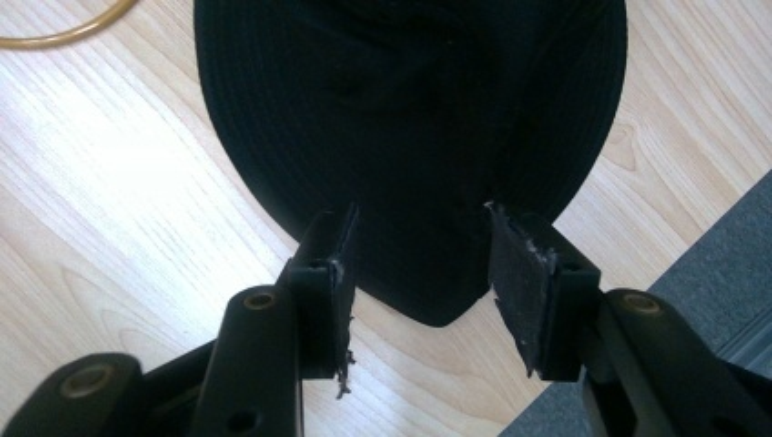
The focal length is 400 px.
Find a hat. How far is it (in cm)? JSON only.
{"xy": [355, 122], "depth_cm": 21.1}
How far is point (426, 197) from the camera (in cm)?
21.9
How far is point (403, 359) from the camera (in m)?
0.235
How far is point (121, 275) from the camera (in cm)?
22.0
